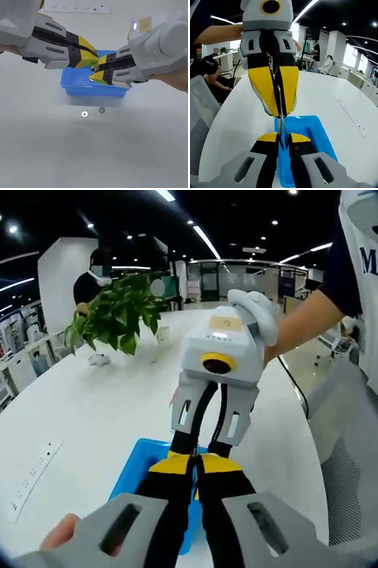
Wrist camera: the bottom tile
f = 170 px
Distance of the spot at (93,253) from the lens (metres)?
1.039 m
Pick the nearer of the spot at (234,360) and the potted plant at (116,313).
The spot at (234,360)
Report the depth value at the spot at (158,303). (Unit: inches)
22.1 in
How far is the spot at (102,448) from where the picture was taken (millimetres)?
303 mm
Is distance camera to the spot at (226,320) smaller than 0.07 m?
No
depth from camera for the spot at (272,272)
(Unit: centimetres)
462.7 cm
